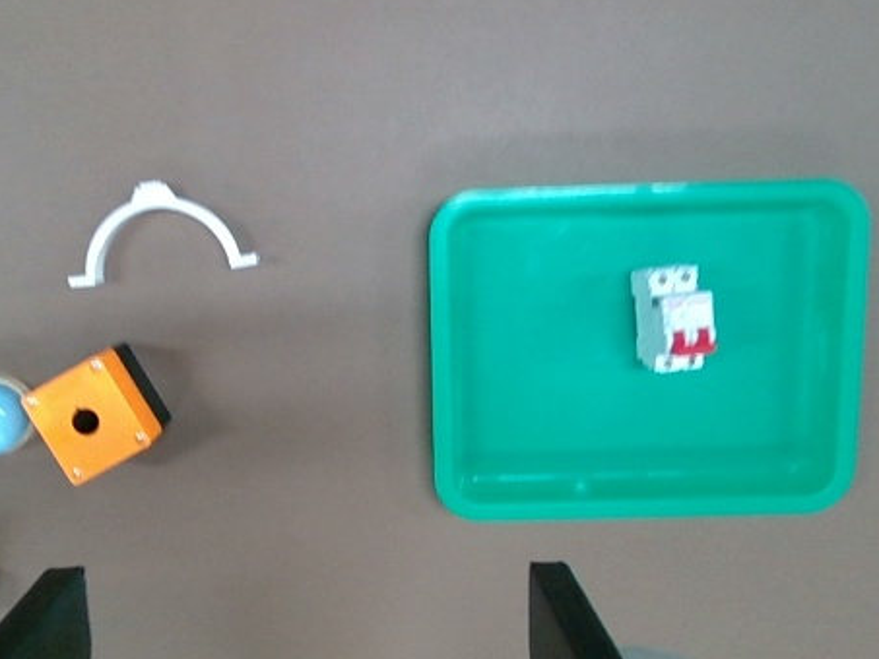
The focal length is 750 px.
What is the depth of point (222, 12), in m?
0.573
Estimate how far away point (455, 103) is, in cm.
57.7
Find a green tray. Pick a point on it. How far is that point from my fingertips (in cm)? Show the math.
Where the fingertips would meet: pixel (308, 578), depth ≈ 16.4 cm
Green tray: pixel (557, 427), depth ≈ 61.4 cm
Ahead = object depth - fingertip depth = 61.4 - 16.4 = 45.0 cm
Right of the fingertips ≈ 17.4 cm
Down from the fingertips ≈ 4.0 cm
Total distance = √(ahead² + right² + down²) = √(45.0² + 17.4² + 4.0²) = 48.4 cm
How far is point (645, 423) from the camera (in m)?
0.610
